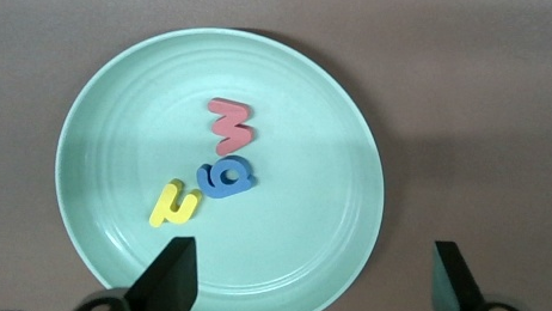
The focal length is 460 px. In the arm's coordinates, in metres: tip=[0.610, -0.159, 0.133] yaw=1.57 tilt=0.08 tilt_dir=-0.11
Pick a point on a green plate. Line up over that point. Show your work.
Green plate: pixel (318, 159)
Where the gripper would land: (330, 156)
Offset right in the picture ≈ -0.008 m
Offset up in the picture ≈ -0.002 m
Picture right, in the arm's axes = (cos(yaw), sin(yaw)) = (cos(1.57), sin(1.57)) = (0.001, 1.000)
Picture up, in the arm's axes = (-sin(yaw), cos(yaw)) = (-1.000, 0.001)
Move = offset right × picture right + offset up × picture up = -0.008 × (0.001, 1.000) + (-0.002) × (-1.000, 0.001) = (0.002, -0.008) m
Target = tip + move = (0.610, -0.159) + (0.002, -0.008) = (0.612, -0.167) m
Distance to move = √(0.002² + (-0.008)²) = 0.008 m
Lined up already (within 0.02 m)? 0.008 < 0.02, so yes
